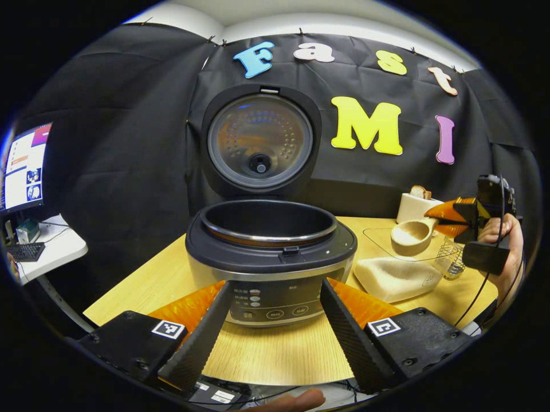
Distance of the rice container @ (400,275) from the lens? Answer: about 24.6 centimetres
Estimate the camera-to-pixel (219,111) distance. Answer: about 25.7 centimetres
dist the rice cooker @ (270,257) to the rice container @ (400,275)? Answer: about 26.0 centimetres
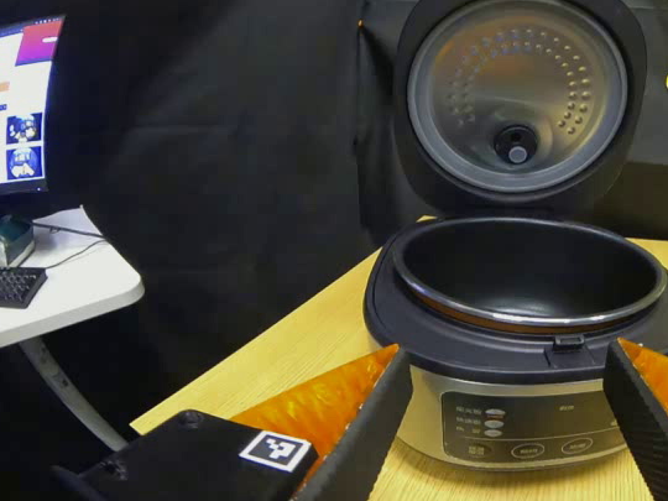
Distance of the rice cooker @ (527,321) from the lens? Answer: about 16.3 centimetres
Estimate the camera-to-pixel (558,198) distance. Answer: about 29.8 centimetres
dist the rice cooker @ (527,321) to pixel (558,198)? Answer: about 19.4 centimetres
